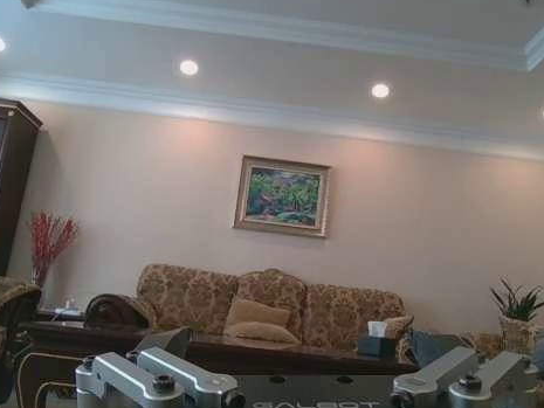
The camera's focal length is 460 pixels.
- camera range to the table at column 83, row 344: 155.5 centimeters.
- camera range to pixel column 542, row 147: 413.7 centimeters.
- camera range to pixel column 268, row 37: 317.6 centimeters.
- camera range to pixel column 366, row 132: 409.4 centimeters.
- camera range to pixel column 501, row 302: 357.3 centimeters.
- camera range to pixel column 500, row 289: 378.8 centimeters.
